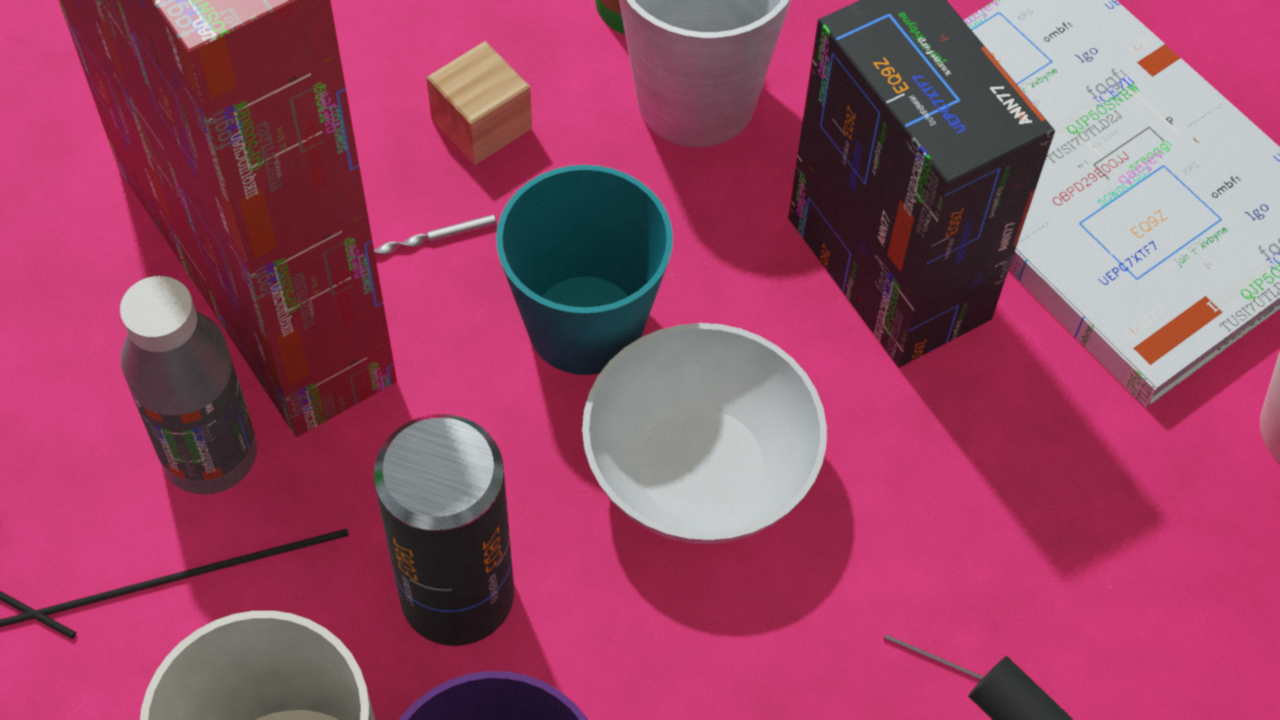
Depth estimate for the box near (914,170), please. Its depth is about 88.2 cm.
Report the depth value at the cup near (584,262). About 100.9 cm.
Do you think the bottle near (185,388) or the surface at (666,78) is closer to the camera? It's the bottle near (185,388).
